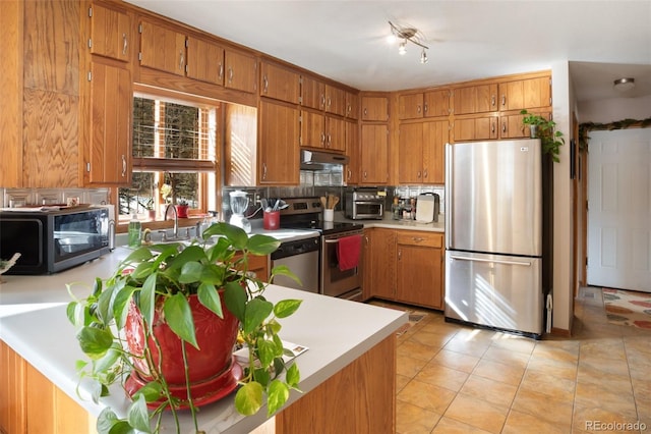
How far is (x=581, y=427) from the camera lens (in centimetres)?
219

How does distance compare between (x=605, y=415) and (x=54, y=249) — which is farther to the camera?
(x=605, y=415)

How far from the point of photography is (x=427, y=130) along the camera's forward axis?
14.6ft

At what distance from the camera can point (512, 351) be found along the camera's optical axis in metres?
3.20

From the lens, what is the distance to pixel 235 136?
3541 mm

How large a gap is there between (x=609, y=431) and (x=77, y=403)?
253 centimetres

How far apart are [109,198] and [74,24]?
107cm

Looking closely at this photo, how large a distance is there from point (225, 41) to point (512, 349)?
331 cm

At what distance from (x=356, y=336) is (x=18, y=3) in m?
2.32

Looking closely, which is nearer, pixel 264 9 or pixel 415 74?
pixel 264 9

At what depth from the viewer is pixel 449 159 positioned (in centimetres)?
378

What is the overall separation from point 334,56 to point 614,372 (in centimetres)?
322

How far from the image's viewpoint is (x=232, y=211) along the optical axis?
3.58m

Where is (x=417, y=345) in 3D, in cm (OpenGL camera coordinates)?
(75, -105, -330)

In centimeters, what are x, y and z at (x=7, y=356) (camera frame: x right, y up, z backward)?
(-109, -48, -138)

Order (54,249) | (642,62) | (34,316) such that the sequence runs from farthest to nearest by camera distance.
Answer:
1. (642,62)
2. (54,249)
3. (34,316)

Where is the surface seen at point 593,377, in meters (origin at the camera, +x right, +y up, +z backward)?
(1.83, -1.09, -2.75)

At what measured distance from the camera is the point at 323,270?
146 inches

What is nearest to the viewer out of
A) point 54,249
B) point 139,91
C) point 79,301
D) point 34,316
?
point 79,301

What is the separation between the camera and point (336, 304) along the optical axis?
56.5 inches

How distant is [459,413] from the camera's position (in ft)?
7.64

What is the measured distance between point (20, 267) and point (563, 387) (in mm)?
3155
